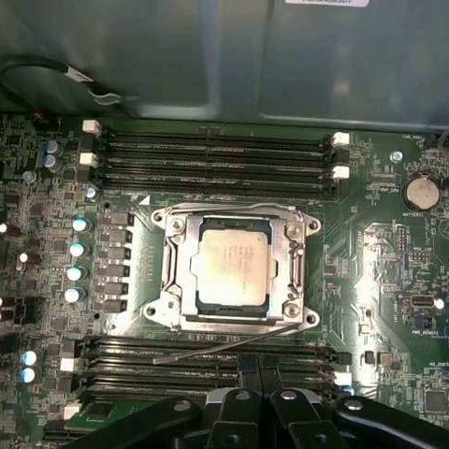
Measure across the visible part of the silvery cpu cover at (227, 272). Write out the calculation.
Real size: about 7.5 cm
Endpoints: (227, 332), (228, 205)
Size in the image = sqrt((228 - 227)^2 + (332 - 205)^2) = 127 px
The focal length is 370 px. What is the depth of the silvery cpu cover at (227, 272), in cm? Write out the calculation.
Distance from the camera = focal length * real size / size in the image = 370 * 7.5 / 127 = 21.9 cm
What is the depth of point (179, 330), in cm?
21.5
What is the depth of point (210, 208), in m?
0.222
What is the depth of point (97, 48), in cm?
17.2
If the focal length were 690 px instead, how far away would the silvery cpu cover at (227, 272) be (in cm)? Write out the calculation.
Distance from the camera = focal length * real size / size in the image = 690 * 7.5 / 127 = 40.7 cm
